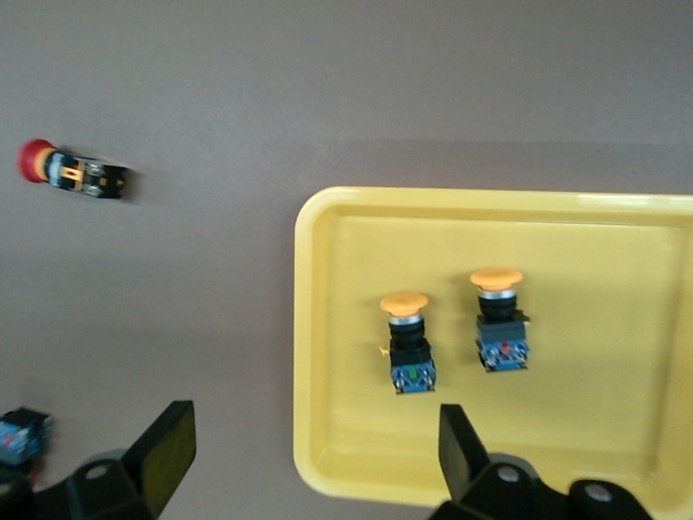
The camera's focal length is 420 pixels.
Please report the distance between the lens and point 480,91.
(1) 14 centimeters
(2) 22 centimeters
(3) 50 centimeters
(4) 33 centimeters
4

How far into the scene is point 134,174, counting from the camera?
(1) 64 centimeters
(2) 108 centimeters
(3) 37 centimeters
3

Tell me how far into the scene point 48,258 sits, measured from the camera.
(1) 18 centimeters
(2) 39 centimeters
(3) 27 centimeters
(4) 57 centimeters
2

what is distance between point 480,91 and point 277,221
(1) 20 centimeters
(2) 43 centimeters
1

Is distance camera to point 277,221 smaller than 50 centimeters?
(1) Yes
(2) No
1

